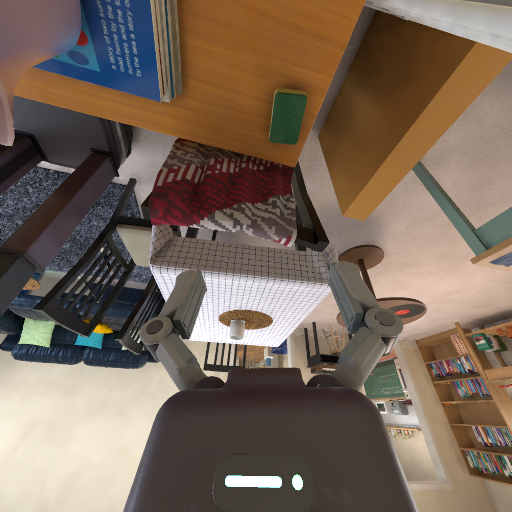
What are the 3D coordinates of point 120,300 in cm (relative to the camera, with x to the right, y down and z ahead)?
(-167.1, 54.9, 259.6)

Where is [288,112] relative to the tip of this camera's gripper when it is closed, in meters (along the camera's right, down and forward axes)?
(0.062, -0.307, 0.315)

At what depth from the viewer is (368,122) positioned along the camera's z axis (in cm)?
76.2

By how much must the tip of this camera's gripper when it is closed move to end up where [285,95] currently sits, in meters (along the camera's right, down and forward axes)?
(0.052, -0.325, 0.292)

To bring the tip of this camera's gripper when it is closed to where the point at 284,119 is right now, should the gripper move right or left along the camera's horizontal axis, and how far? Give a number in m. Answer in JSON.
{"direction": "right", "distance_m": 0.055}

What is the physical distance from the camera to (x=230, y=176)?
533mm

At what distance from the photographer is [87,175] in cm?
95.9

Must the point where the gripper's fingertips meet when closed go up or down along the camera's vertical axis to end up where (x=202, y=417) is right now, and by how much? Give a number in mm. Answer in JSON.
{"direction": "down", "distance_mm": 27}

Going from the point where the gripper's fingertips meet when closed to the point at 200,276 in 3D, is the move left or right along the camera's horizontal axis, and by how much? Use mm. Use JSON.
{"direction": "left", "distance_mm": 36}

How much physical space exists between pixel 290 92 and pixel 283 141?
0.090 m

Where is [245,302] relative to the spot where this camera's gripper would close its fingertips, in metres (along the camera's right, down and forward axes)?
(-0.071, 0.281, 1.203)

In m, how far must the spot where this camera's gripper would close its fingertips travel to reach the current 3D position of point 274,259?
1.044

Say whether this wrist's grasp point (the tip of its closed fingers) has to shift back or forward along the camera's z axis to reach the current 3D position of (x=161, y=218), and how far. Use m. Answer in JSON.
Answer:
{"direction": "forward", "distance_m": 0.317}

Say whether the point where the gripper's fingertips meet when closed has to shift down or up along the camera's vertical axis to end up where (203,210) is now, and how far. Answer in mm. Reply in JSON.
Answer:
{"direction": "up", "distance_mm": 107}

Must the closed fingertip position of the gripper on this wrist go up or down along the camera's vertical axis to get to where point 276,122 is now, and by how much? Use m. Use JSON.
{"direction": "up", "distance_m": 0.296}

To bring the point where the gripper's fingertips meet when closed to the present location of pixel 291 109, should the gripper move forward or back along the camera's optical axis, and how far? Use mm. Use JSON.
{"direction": "forward", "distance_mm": 310}

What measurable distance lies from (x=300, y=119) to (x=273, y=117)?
57mm

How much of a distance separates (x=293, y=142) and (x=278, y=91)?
10.2 centimetres

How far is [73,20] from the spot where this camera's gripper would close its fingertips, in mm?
439

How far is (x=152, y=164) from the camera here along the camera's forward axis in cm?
140.9
